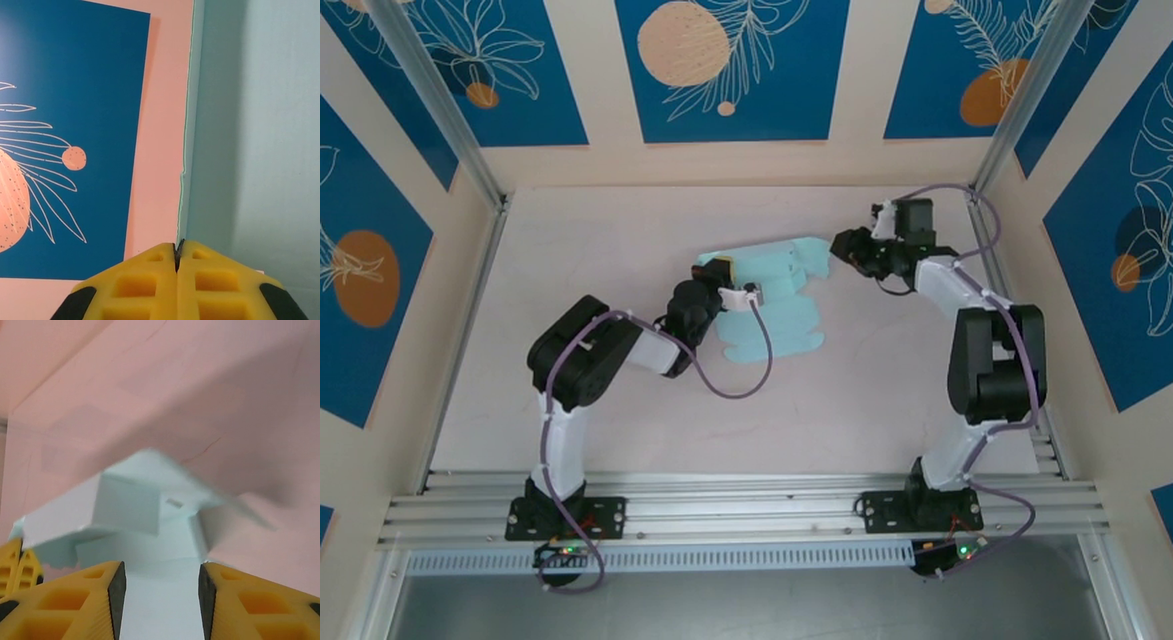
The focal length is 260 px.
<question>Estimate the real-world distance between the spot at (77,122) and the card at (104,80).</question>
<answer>2.9 in</answer>
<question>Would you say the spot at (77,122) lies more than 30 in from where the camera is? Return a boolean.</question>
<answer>false</answer>
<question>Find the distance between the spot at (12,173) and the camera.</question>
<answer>15.6 in</answer>
